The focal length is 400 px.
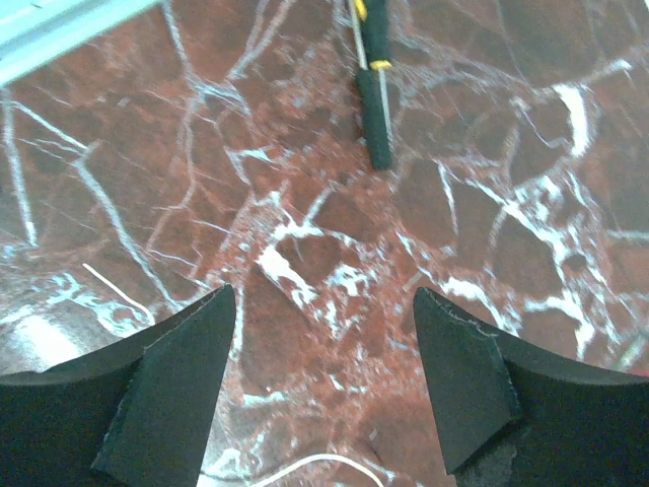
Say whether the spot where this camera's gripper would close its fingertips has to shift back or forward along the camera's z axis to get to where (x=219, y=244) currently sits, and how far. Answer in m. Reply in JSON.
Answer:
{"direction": "forward", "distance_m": 0.130}

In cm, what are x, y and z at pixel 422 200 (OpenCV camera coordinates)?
(7.6, -3.5, 31.3)

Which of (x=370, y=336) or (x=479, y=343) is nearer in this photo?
(x=479, y=343)

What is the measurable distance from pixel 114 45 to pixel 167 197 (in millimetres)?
105

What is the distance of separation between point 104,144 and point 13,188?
6.1cm

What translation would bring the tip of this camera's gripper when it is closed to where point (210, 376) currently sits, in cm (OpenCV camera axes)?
(-2.9, 2.2, -2.9)

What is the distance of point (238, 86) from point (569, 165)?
0.28 meters

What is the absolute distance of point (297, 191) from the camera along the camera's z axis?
0.29 meters

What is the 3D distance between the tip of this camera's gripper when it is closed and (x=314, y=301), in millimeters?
149

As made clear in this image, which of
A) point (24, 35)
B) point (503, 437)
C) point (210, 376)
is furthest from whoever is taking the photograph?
point (24, 35)

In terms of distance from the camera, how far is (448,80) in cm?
31.5

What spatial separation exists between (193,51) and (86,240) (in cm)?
14.7

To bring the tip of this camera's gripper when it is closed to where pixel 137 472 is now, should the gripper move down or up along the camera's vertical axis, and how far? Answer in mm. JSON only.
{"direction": "down", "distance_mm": 27}

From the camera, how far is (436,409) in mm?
124

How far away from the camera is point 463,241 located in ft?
1.06

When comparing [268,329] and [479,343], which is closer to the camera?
[479,343]

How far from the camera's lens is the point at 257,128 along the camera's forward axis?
0.28m

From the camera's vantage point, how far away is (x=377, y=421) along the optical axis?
312mm

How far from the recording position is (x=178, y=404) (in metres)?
0.10

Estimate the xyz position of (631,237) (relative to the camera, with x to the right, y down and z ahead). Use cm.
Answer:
(28.2, -0.6, 36.2)

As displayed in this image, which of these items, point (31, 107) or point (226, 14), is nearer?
point (31, 107)

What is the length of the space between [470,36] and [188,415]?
1.113ft

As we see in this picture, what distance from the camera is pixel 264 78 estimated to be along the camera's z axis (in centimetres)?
28.2

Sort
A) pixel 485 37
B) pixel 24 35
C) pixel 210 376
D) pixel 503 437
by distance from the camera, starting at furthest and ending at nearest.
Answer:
pixel 485 37
pixel 24 35
pixel 210 376
pixel 503 437

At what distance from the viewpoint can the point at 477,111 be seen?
1.055ft

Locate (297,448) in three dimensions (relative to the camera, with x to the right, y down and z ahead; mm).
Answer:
(-21, 154, 297)

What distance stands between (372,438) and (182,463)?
0.25 meters
